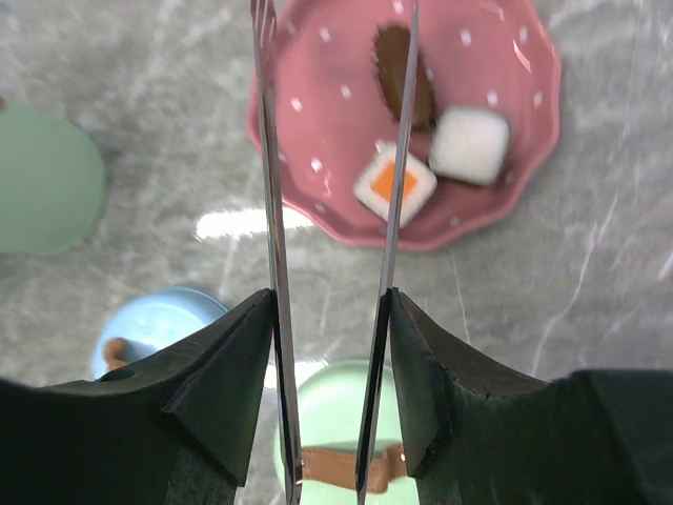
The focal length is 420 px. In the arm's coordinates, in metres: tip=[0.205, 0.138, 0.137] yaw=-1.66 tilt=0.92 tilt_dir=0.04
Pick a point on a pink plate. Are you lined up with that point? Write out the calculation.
Pink plate: at (491, 57)
Going straight down, the gripper lands at: (371, 283)
Error right in the picture ≈ 0.079 m
Error up in the picture ≈ 0.147 m
Picture right, in the arm's axes = (cos(yaw), sin(yaw)) = (cos(-1.66), sin(-1.66)) = (-0.089, -0.996)
Picture up, in the arm's axes = (-sin(yaw), cos(yaw)) = (0.996, -0.089)
Move = error right * picture right + error up * picture up = 0.079 * (-0.089, -0.996) + 0.147 * (0.996, -0.089) = (0.139, -0.092) m
Target = tip + move = (0.205, 0.138) + (0.139, -0.092) = (0.344, 0.046) m
Length of the move = sqrt(0.139^2 + (-0.092)^2) = 0.167 m
Lined up (within 0.02 m)? 0.167 >= 0.02, so no
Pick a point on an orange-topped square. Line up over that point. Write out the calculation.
Orange-topped square: at (382, 184)
Going straight down, the gripper lands at: (371, 283)
Error right in the picture ≈ 0.010 m
Error up in the picture ≈ 0.060 m
Picture right, in the arm's axes = (cos(yaw), sin(yaw)) = (cos(-1.66), sin(-1.66)) = (-0.089, -0.996)
Picture up, in the arm's axes = (-sin(yaw), cos(yaw)) = (0.996, -0.089)
Move = error right * picture right + error up * picture up = 0.010 * (-0.089, -0.996) + 0.060 * (0.996, -0.089) = (0.059, -0.015) m
Target = tip + move = (0.205, 0.138) + (0.059, -0.015) = (0.264, 0.123) m
Length of the move = sqrt(0.059^2 + (-0.015)^2) = 0.061 m
Lined up before the move (within 0.02 m)? 0.061 >= 0.02, so no
